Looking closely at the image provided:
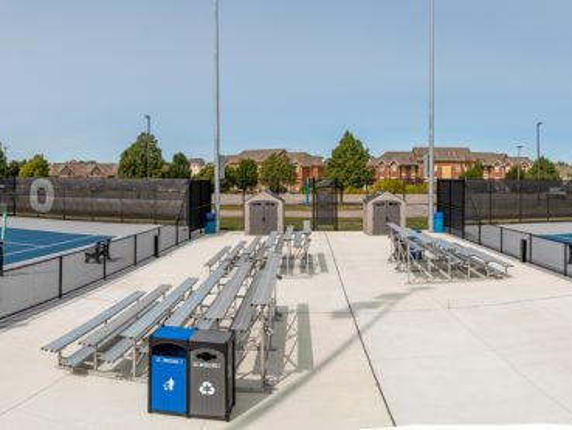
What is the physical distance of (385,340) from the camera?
9814 millimetres

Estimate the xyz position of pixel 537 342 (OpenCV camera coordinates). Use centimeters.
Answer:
(370, 187, 955)

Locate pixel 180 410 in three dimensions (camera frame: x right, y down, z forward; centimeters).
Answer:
(-104, 196, 678)

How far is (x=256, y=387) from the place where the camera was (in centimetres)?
771

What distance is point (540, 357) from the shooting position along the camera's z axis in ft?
28.6

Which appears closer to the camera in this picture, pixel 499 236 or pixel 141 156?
pixel 499 236

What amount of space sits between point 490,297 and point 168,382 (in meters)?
8.32

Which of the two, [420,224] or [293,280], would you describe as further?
[420,224]

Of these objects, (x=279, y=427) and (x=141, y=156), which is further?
(x=141, y=156)

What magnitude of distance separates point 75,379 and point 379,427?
148 inches

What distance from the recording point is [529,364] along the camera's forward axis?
8.45 metres

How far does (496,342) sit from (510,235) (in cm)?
1243

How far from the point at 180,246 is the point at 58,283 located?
10.0 m

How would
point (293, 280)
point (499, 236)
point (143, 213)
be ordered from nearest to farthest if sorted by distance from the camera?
point (293, 280) → point (499, 236) → point (143, 213)

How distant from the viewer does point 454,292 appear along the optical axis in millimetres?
13794

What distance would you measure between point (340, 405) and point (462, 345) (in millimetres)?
3065

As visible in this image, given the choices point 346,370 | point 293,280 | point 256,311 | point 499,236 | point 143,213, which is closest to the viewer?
point 346,370

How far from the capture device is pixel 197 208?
2889 centimetres

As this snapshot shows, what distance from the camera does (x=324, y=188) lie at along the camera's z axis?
3204cm

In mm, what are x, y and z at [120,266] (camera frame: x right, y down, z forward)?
(-4243, 1327, 17617)

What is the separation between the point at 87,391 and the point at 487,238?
18.0 metres

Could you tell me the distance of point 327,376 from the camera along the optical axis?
813cm

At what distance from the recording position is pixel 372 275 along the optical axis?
16.5m
